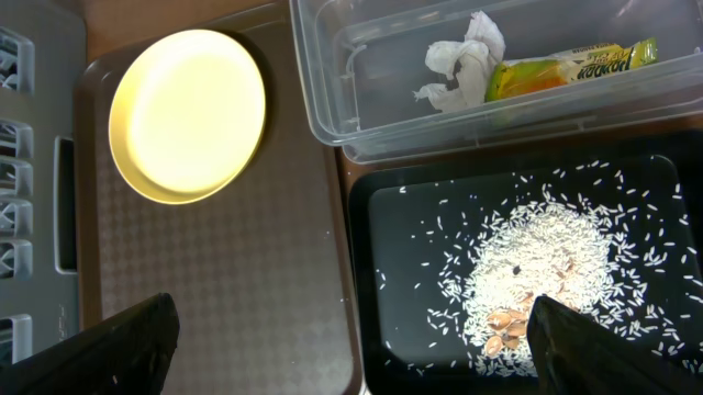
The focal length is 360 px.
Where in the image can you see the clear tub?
(328, 121)

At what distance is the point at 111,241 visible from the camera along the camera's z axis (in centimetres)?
39.0

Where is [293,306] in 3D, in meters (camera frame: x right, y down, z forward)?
(-0.051, 0.104, 0.335)

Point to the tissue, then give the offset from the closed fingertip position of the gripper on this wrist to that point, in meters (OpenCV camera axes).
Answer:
[466, 64], offset (0.095, -0.141, 0.192)

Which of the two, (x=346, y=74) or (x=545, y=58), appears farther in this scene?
(x=346, y=74)

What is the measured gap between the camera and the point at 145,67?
15.16 inches

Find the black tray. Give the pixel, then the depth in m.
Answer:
(406,273), 0.314 m

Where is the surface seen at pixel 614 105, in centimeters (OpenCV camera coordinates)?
(21.0, -7.1, 27.8)

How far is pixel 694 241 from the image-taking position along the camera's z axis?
0.878 ft

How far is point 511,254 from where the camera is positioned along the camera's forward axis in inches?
11.64

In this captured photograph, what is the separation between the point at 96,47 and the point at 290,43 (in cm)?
26.1

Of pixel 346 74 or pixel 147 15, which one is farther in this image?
pixel 147 15

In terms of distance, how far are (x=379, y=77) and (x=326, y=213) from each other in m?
0.140

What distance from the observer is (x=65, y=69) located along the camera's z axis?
0.412 meters

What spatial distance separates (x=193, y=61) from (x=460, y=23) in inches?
10.96

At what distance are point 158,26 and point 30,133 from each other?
17.8cm

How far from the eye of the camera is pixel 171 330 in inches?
3.69

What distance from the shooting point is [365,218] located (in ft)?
1.073

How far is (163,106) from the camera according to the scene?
0.389 meters

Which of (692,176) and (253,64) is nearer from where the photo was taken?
(692,176)
